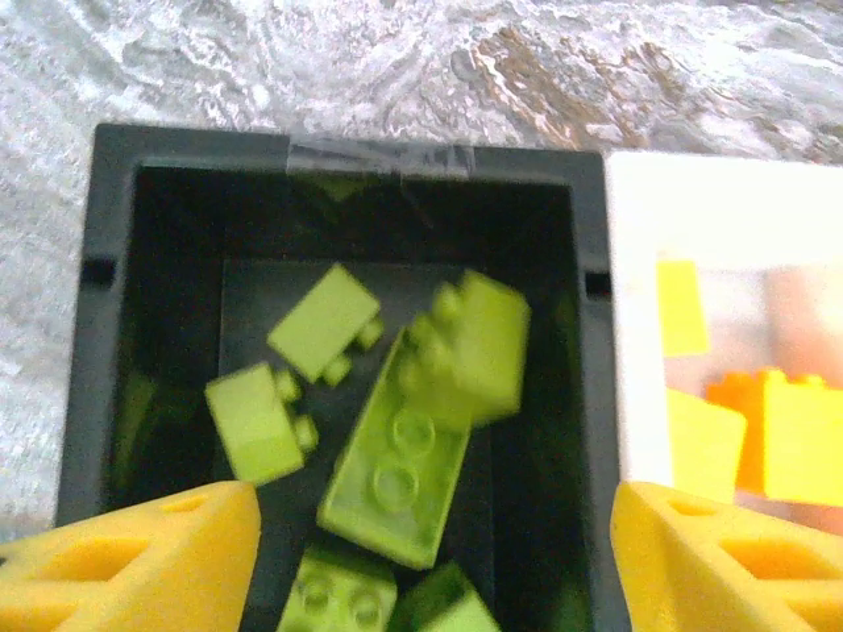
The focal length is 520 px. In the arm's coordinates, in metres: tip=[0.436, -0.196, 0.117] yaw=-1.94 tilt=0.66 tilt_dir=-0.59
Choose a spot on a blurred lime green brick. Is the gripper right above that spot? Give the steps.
Blurred lime green brick: pixel (468, 349)
Going straight down, the gripper lands at: (400, 474)
Offset right in the picture: about 0.015 m
Offset up in the picture: about 0.034 m
Picture right, in the arm's axes = (cos(yaw), sin(yaw)) = (cos(-1.94), sin(-1.94)) = (-0.361, -0.933)
Picture up, in the arm's axes = (-sin(yaw), cos(yaw)) = (0.933, -0.361)
Move = offset right * picture right + offset up * picture up = 0.015 * (-0.361, -0.933) + 0.034 * (0.933, -0.361) = (0.026, -0.026) m
Goal = tip + move = (0.436, -0.196) + (0.026, -0.026) = (0.462, -0.222) m
Length of the move = sqrt(0.026^2 + (-0.026)^2) = 0.037 m
Lined up (within 0.02 m)? 0.037 >= 0.02, so no
